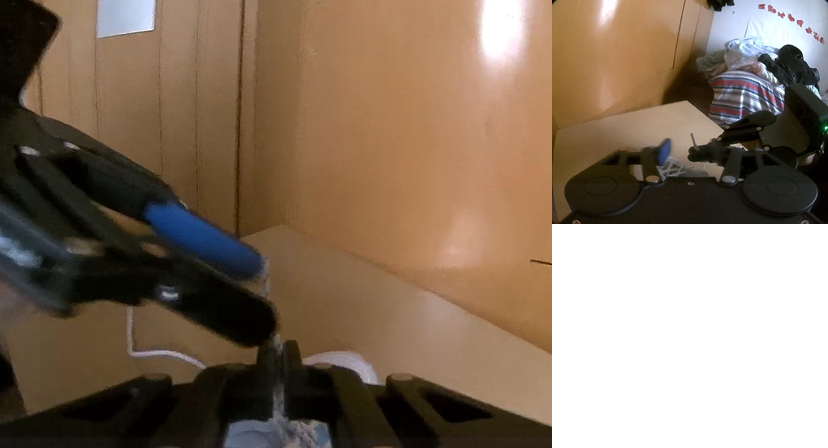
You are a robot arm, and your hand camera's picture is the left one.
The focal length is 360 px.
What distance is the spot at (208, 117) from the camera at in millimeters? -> 1028
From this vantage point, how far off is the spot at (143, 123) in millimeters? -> 1046
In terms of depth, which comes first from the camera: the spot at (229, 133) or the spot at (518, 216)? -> spot at (518, 216)
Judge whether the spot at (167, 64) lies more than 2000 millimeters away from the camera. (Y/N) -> N
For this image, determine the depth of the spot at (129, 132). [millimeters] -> 1061
